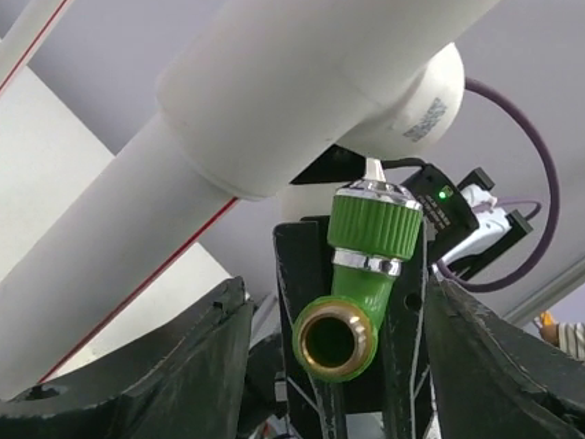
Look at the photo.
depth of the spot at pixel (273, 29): 3.6 in
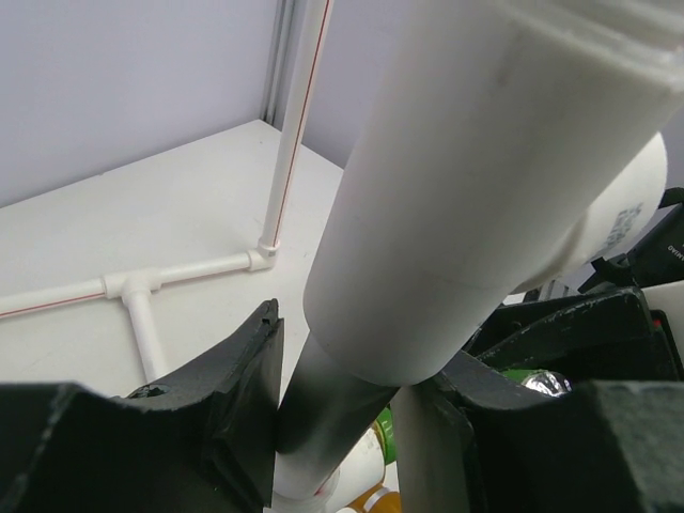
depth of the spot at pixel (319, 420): 4.3 in
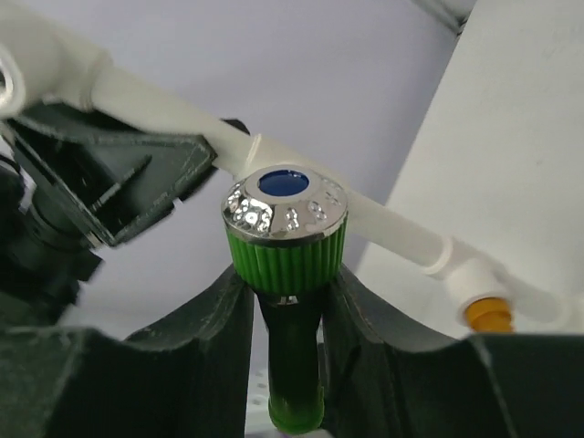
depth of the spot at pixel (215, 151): 7.7 in
